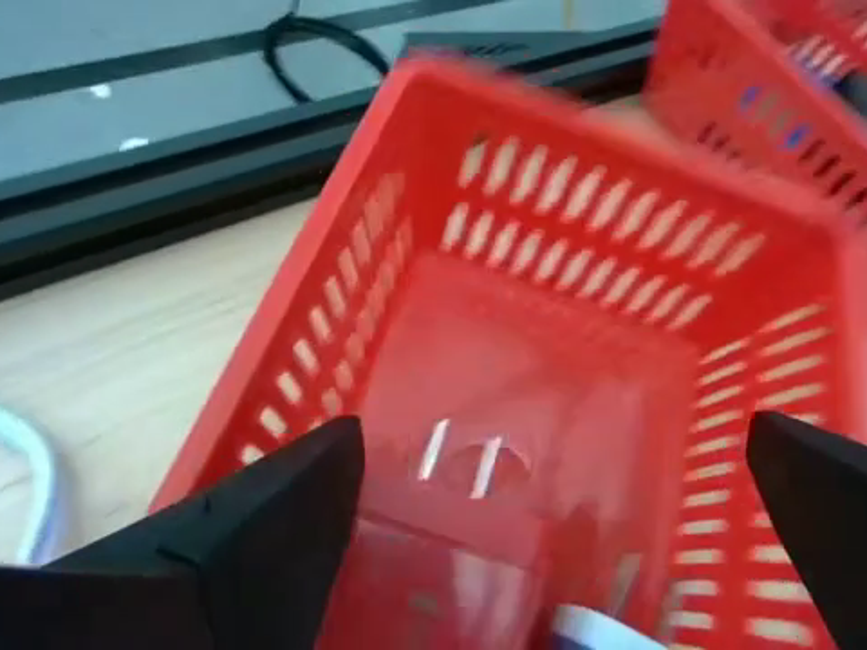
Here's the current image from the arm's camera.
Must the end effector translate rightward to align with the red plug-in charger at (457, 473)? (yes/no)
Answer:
No
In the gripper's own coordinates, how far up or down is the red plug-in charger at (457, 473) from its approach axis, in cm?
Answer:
down by 3.1
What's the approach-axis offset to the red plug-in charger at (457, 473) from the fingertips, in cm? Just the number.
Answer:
3.4
